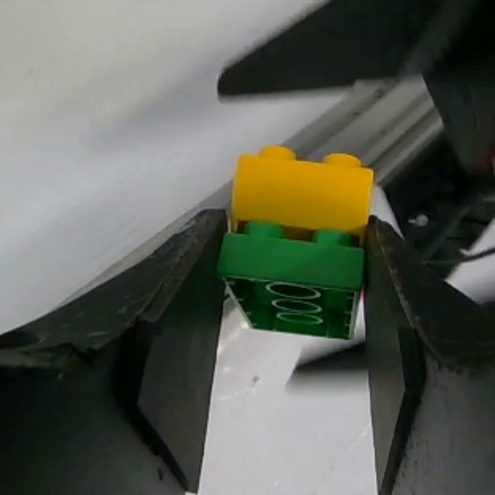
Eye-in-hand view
- Teleop here, how wide is the yellow brick seen at column 301, row 190 so I can set the jaws? Give it in centimeters.
= 1.6
- If you measured the yellow brick seen at column 301, row 190 with a tape, what would you get along its longest side? Give it in centimeters.
= 3.2
- I'd like the distance from the camera to the green brick seen at column 291, row 282. Give it in centimeters.
= 13.5
